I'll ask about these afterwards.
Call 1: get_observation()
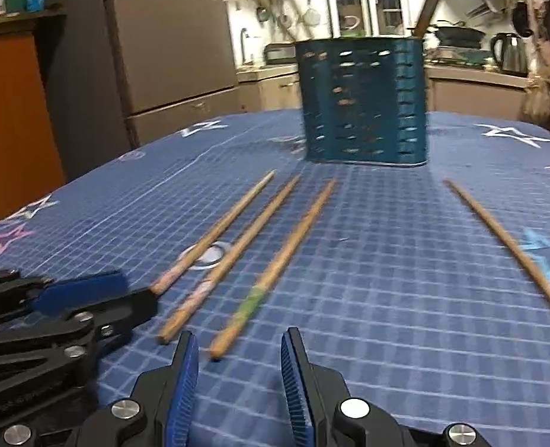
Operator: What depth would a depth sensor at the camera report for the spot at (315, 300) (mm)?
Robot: 190 millimeters.
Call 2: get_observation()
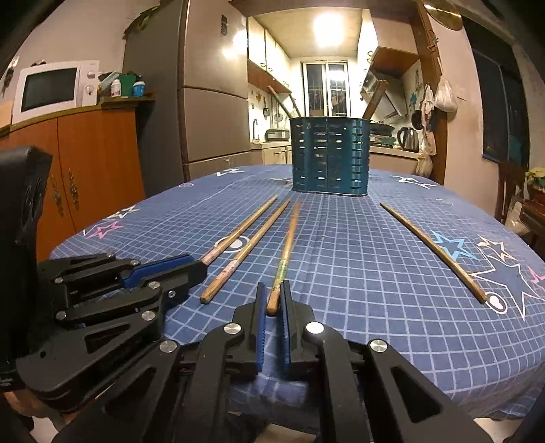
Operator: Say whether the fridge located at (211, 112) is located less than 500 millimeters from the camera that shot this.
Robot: No.
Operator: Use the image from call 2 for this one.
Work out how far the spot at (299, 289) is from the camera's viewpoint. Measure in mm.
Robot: 142 millimeters.
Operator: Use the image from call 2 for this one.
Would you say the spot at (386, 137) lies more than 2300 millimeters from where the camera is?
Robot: No.
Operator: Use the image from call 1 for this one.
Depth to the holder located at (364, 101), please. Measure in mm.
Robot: 369 millimeters.
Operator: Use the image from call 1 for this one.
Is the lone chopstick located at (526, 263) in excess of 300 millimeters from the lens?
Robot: No.
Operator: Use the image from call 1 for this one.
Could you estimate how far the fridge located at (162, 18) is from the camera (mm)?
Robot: 890 millimeters.
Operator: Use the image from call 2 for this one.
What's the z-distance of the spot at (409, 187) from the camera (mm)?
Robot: 433 millimeters.
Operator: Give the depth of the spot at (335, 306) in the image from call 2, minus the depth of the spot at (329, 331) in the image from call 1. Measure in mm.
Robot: -43 millimeters.
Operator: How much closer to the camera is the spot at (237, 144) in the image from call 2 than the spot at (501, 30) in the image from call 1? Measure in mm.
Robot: 584 millimeters.
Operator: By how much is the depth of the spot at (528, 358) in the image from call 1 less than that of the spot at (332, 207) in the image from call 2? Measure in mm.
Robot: 170 millimeters.
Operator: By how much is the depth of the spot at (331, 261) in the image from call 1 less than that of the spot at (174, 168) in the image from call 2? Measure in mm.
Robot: 646 millimeters.
